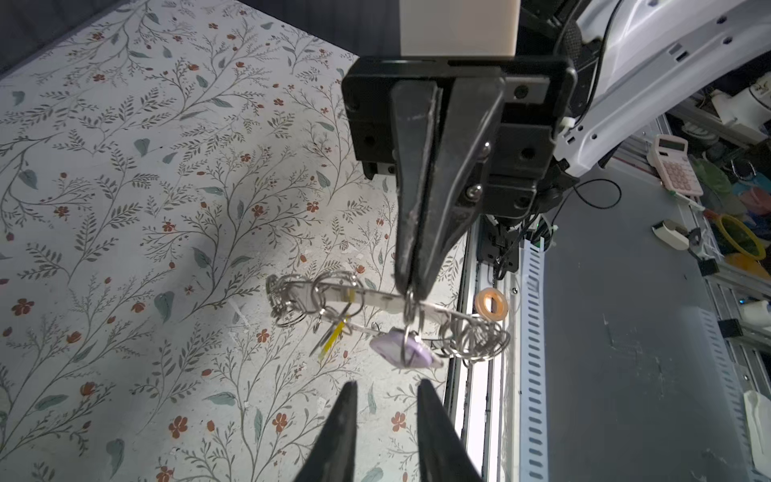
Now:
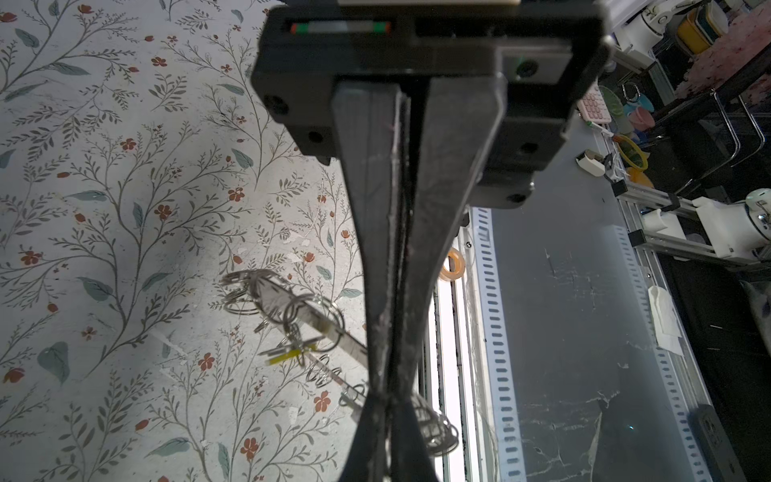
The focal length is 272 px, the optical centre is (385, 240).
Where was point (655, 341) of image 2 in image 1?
[751, 461]
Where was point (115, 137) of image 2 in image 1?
[238, 151]
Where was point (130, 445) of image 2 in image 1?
[195, 386]
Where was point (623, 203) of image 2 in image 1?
[713, 285]
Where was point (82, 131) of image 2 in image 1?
[219, 145]
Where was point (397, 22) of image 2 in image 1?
moved
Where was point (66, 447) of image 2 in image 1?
[155, 372]
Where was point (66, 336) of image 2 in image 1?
[175, 288]
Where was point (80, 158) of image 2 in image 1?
[213, 163]
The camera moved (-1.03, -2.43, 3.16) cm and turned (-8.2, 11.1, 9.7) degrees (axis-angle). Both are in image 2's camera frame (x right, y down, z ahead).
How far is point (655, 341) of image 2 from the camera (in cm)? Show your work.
Match in image 1: (751, 461)
Lens distortion: small, but non-square pixels can throw off triangulation
Depth ~ 50.7 cm
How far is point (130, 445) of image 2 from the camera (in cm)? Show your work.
Match in image 1: (195, 386)
Lens distortion: small, but non-square pixels can throw off triangulation
Depth ~ 23.4 cm
